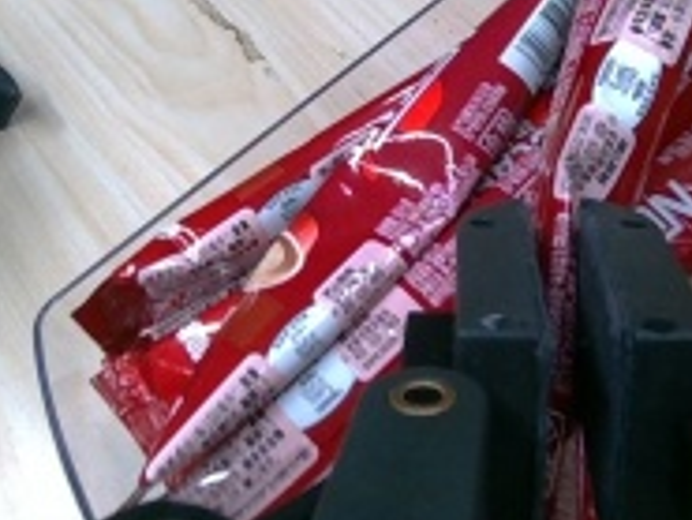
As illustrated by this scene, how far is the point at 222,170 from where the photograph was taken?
0.258 metres

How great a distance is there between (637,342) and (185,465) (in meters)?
0.092

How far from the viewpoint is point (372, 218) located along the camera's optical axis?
0.508 ft

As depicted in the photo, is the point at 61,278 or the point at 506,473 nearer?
the point at 506,473

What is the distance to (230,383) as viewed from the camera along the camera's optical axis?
14.0cm

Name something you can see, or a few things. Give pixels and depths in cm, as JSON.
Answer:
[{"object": "red sachet", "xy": [637, 39], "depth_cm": 10.6}]

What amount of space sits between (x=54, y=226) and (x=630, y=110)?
0.199 meters

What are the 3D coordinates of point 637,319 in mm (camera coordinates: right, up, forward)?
(27, -6, 72)

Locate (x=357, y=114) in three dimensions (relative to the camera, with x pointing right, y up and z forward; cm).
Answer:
(0.3, 3.1, 17.1)

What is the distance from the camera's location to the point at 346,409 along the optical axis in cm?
14.5

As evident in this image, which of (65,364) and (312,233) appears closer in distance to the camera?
(312,233)

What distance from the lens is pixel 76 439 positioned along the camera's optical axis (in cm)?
22.0

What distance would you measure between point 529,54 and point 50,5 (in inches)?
8.82

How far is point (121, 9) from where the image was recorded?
12.19 inches

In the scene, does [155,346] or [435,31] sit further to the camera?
[435,31]

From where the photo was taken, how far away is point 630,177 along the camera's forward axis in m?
0.108

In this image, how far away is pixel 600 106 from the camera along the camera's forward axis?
0.105 m
